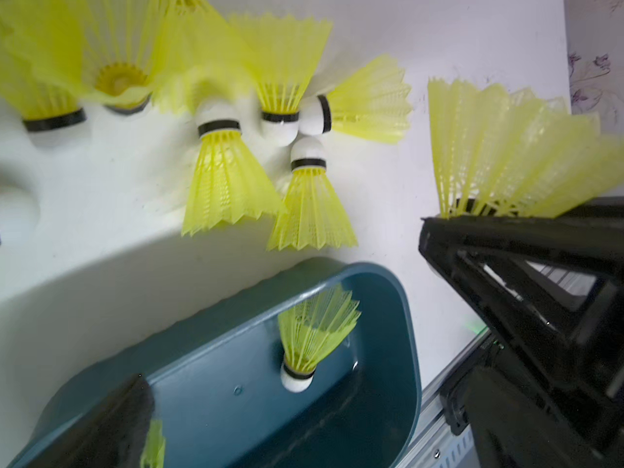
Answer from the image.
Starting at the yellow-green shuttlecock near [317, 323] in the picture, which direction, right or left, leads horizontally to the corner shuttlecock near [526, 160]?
right
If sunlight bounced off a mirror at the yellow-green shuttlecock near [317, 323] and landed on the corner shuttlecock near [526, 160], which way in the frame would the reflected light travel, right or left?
right
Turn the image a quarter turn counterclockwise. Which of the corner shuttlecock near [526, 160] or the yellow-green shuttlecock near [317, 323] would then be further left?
the corner shuttlecock
